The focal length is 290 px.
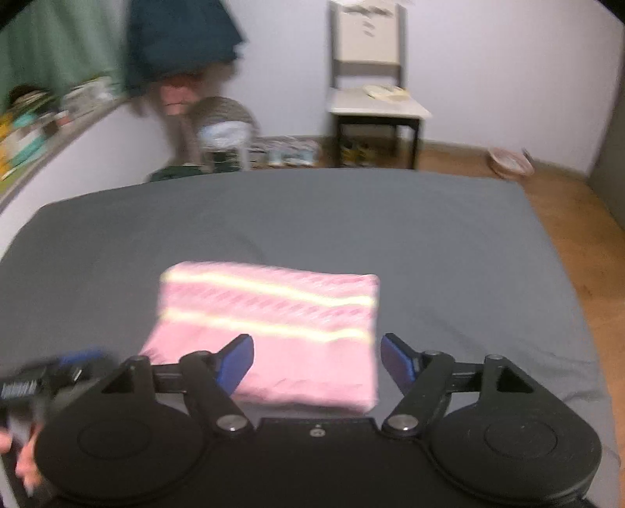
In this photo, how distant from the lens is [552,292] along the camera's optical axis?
14.35 inches

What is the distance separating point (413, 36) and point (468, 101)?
511 millimetres

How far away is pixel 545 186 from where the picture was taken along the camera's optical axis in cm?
142.9

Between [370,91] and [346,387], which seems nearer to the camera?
[346,387]

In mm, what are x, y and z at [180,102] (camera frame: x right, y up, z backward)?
(-670, 814, -1124)

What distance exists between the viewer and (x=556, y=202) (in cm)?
133.1

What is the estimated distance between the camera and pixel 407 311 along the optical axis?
1.181 feet

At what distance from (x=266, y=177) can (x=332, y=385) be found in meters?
0.449

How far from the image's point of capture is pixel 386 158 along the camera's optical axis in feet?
5.036

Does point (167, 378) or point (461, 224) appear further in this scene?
point (461, 224)

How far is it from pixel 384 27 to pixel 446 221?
4.144ft

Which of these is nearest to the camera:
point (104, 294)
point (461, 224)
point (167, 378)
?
point (167, 378)

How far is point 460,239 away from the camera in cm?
44.3

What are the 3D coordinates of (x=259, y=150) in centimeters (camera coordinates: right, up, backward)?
(-32.7, 65.8, -146.8)

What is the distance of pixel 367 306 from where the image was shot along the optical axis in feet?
1.035

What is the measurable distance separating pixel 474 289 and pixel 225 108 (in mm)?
1619

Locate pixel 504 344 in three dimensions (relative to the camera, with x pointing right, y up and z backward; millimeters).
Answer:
(242, -95, -318)

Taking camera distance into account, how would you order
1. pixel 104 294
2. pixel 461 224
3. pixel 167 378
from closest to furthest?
1. pixel 167 378
2. pixel 104 294
3. pixel 461 224

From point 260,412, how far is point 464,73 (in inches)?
71.17

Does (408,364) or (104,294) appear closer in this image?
(408,364)

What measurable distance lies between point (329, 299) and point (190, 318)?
15.4 cm

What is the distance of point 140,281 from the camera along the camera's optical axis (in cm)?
40.6

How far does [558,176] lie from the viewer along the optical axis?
1553 millimetres
